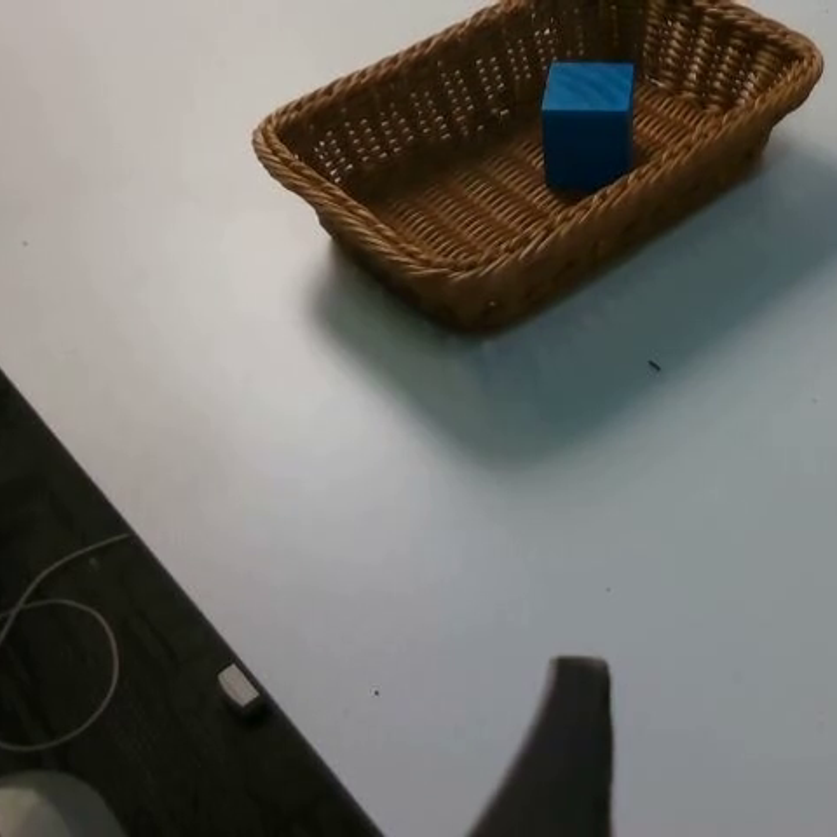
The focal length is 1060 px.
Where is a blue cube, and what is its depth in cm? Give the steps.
Pixel: (590, 96)
Edges: (542, 125), (631, 127)
Size in pixels = sqrt((631 - 542)^2 + (127 - 125)^2) = 89 px
Real size ≈ 5.0 cm
Distance = focal length * real size / size in pixels = 1060 * 5.0 / 89 = 59.6 cm
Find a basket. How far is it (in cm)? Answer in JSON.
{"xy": [412, 156], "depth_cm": 65.6}
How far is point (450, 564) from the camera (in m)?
0.469
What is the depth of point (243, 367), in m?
0.557
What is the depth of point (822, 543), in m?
0.470
